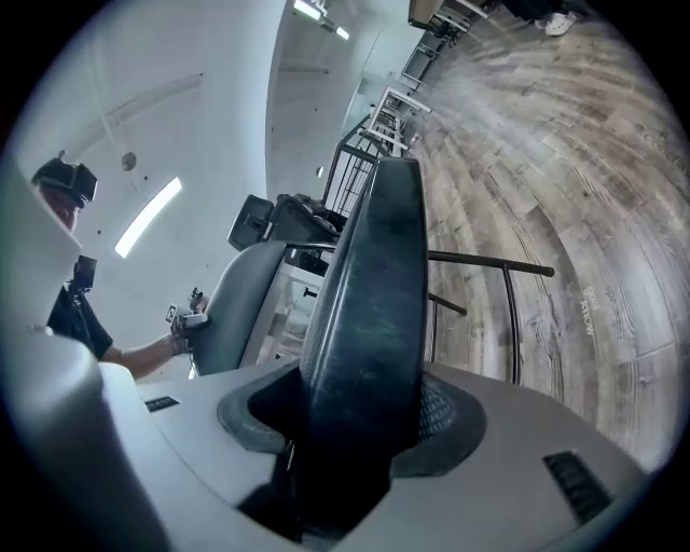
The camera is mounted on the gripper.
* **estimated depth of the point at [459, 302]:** 0.569 metres
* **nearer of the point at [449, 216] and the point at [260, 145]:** The point at [449, 216]
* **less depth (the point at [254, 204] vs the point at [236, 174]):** The point at [254, 204]
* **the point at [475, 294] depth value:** 0.508 metres
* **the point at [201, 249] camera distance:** 3.365 metres
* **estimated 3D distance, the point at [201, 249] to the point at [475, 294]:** 5.255 metres
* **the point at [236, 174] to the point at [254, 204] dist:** 2.996 metres
